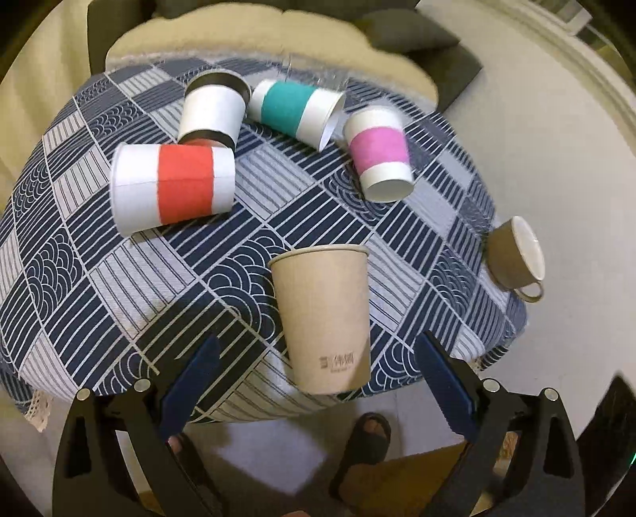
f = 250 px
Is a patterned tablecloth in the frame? Yes.
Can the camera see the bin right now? No.
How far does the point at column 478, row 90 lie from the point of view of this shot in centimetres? About 57.6 cm.
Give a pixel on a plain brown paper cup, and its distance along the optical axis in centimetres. column 323, row 314, 13.7 cm
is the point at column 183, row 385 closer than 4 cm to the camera No.
